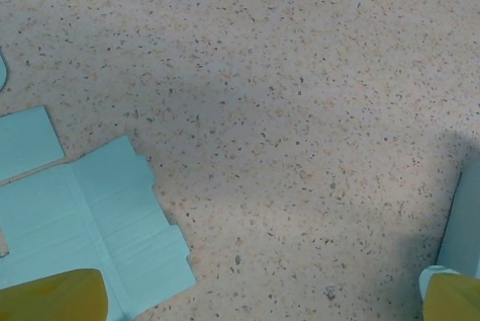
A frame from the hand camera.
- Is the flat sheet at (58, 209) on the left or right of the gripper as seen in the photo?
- My answer: left.
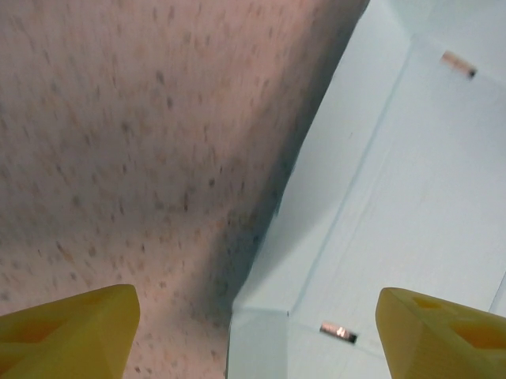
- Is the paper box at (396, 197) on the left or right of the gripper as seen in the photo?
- My answer: right.
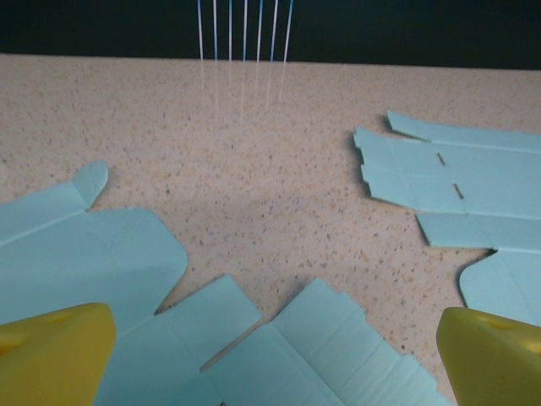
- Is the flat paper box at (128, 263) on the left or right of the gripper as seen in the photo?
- My answer: left.
